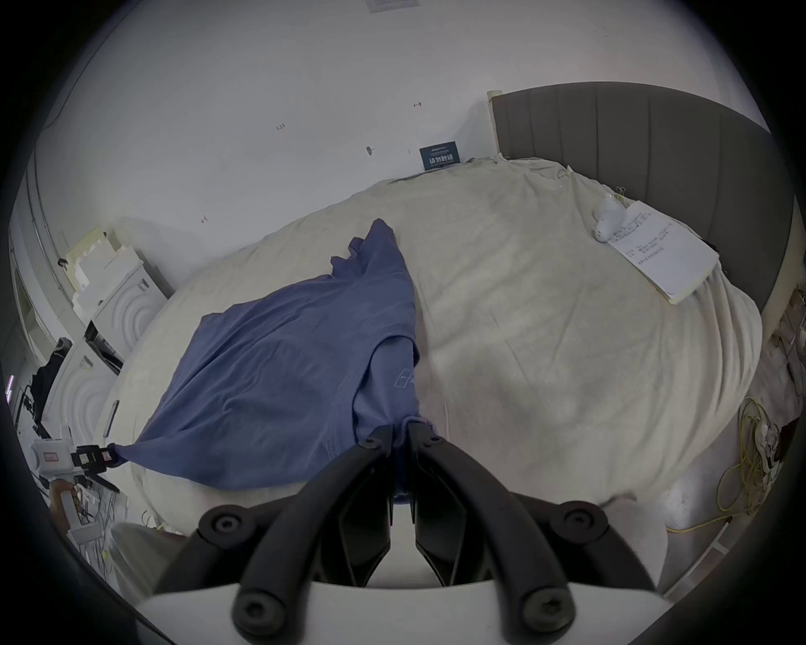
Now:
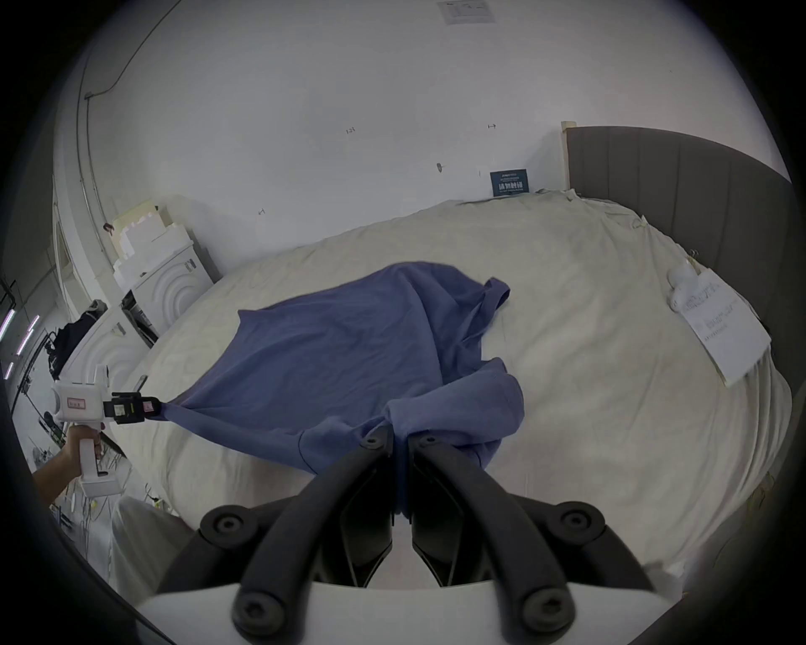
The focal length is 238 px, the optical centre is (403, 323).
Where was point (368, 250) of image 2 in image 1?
[304, 237]
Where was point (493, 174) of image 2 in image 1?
[422, 150]
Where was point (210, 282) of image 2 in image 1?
[164, 299]
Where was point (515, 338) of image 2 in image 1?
[430, 285]
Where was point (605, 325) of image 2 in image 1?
[521, 261]
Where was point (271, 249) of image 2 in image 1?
[218, 255]
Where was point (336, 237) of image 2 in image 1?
[276, 232]
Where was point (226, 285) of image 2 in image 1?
[178, 298]
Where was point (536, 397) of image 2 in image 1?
[450, 332]
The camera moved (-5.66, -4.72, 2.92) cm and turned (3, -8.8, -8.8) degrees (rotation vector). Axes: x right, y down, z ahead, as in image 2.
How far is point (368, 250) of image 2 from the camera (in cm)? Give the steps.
Same point in image 1: (304, 237)
Lens distortion: too large to triangulate
Estimated depth ≈ 71.7 cm
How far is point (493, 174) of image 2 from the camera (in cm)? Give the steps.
Same point in image 1: (422, 150)
Lens distortion: too large to triangulate
Estimated depth ≈ 90.5 cm
